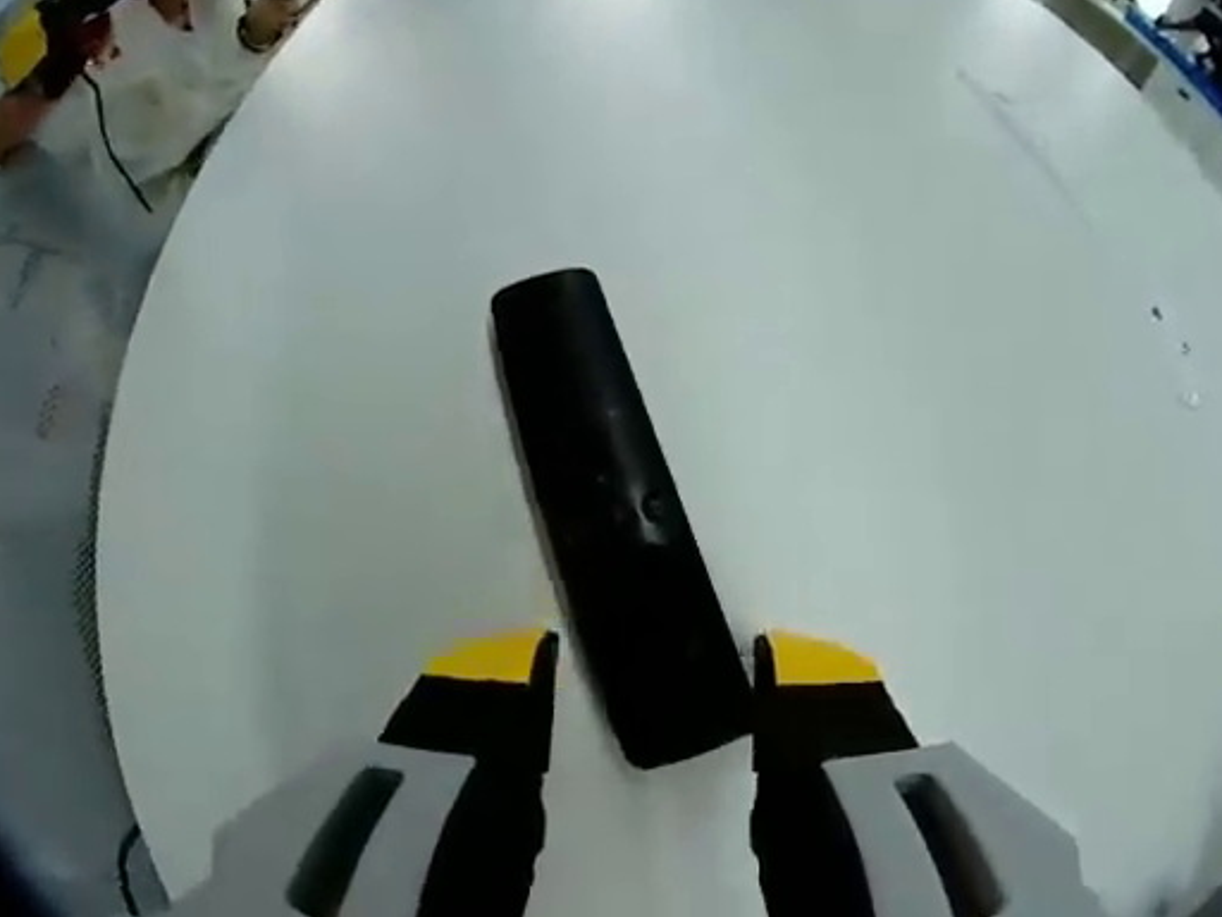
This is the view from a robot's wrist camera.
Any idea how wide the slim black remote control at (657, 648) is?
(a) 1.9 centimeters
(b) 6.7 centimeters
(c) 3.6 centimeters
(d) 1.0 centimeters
c
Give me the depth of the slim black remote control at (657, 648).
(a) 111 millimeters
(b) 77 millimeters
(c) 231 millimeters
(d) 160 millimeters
a
